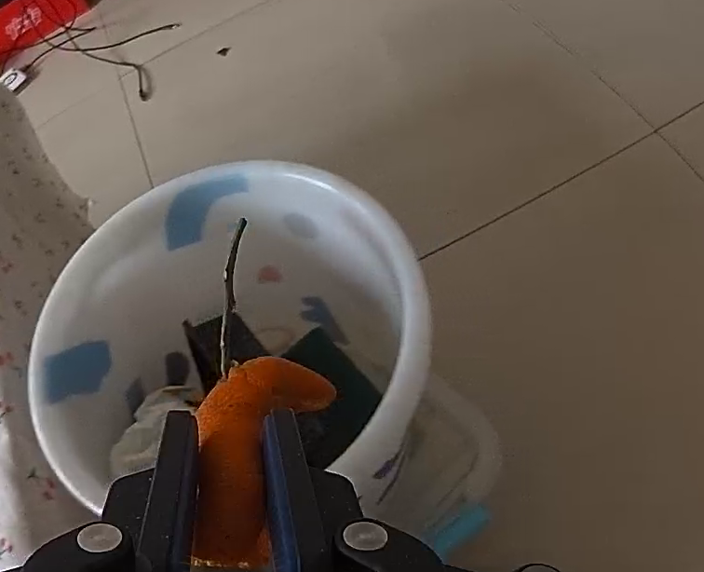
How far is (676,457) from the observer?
446 mm

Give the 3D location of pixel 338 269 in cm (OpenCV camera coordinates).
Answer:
(-0.8, -0.9, 32.5)

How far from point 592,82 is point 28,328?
692mm

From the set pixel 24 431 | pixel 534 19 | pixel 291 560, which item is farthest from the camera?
pixel 534 19

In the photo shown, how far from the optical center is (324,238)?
308 millimetres

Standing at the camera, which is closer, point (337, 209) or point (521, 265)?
point (337, 209)

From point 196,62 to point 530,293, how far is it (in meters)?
0.624

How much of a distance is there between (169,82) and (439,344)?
0.599 meters

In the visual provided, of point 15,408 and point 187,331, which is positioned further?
point 187,331

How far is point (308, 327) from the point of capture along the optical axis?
400 millimetres

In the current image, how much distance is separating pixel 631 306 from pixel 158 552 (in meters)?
0.546

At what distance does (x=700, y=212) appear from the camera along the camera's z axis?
1.814ft

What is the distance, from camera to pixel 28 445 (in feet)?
0.731

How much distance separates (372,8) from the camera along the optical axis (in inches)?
32.36

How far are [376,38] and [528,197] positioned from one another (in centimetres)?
34.8

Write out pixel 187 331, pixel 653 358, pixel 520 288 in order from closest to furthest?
1. pixel 187 331
2. pixel 653 358
3. pixel 520 288

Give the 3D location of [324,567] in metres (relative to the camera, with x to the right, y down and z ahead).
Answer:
(-0.002, 0.038, 0.071)

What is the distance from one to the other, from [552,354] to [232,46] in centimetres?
66.6

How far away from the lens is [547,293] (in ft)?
1.795

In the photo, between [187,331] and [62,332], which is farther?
[187,331]

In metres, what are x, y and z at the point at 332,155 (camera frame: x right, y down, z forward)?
(-0.020, -0.158, 0.686)

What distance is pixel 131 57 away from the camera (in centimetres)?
90.1

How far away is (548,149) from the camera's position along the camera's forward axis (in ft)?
2.069
